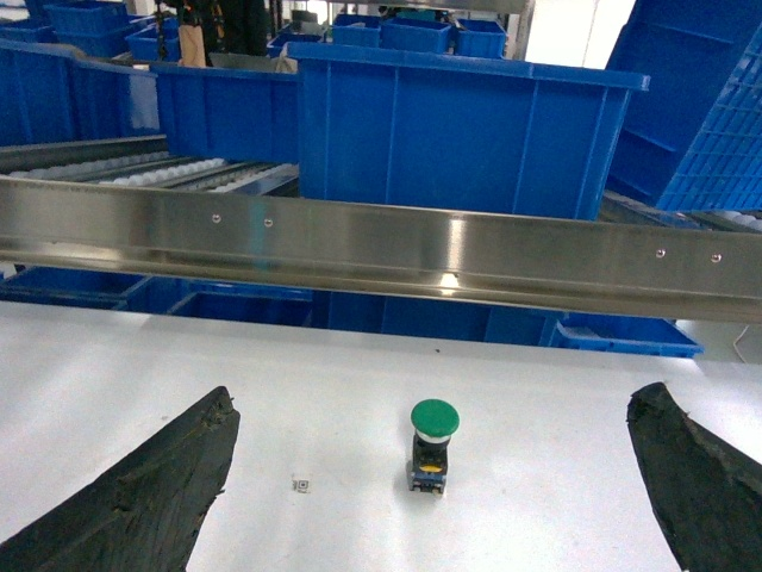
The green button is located 28.4 cm from the end effector's fingertips.
